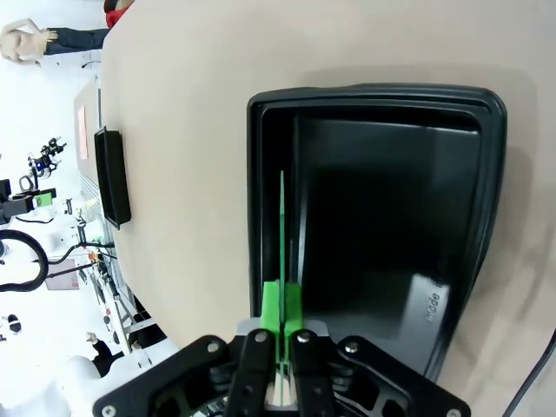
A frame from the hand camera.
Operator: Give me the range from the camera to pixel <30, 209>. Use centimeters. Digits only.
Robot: 44.6
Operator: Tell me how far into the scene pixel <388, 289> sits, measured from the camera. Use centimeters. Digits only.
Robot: 16.4
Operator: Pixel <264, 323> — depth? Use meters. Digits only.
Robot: 0.117
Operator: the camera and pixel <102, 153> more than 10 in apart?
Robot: Yes.
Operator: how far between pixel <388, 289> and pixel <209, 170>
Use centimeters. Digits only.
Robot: 19.4
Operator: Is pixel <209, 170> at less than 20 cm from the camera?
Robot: No.
